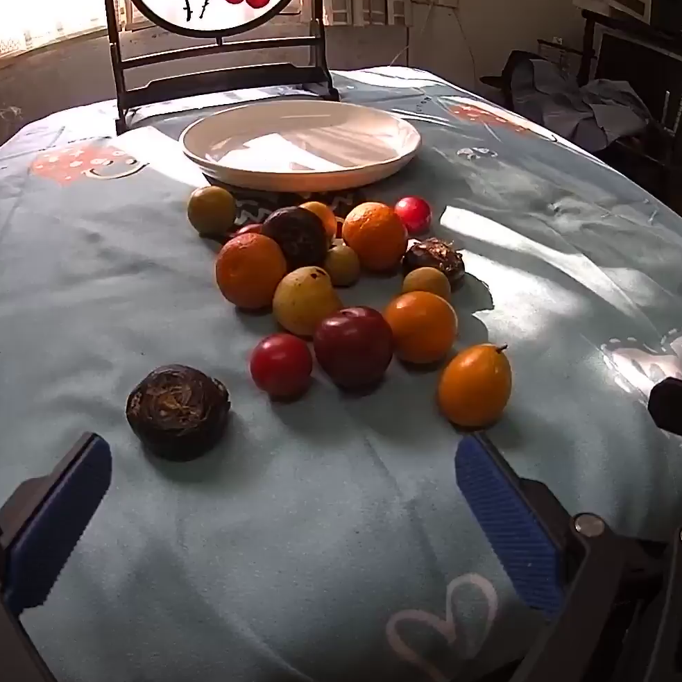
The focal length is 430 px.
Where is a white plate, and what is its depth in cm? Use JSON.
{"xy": [279, 143], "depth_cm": 46.5}
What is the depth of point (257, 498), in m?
0.163
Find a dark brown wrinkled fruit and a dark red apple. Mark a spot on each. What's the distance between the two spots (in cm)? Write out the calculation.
Dark brown wrinkled fruit: pixel (179, 406), depth ≈ 18.0 cm
Dark red apple: pixel (352, 341), depth ≈ 19.5 cm
Difference in the image plane ≈ 8.3 cm
Depth difference = 19.5 − 18.0 = 1.5 cm
Distance = √(difference in the image plane² + depth difference²) = √(8.3² + 1.5²) = 8.4 cm
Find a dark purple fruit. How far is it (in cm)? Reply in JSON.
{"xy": [429, 253], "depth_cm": 26.4}
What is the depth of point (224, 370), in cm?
22.4
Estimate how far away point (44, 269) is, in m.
0.307
